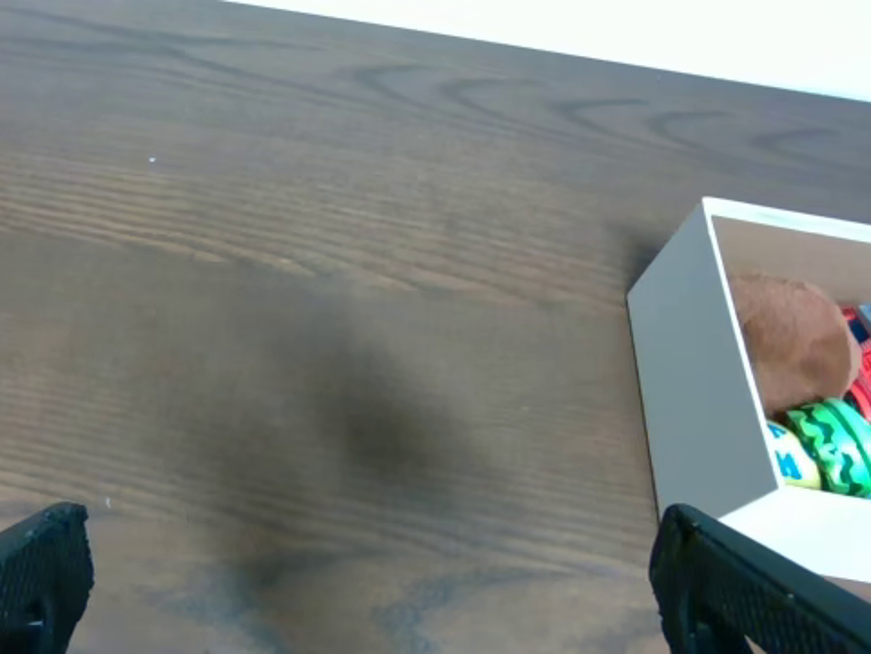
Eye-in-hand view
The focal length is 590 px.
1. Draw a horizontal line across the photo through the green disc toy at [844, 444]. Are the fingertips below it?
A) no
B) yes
B
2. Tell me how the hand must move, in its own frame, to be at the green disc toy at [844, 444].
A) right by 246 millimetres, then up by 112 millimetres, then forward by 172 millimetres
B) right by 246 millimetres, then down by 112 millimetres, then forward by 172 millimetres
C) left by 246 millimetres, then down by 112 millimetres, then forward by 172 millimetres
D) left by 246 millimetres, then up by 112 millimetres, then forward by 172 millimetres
B
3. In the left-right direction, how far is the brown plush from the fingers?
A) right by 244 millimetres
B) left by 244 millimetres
A
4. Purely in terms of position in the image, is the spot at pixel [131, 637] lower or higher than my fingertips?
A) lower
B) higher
A
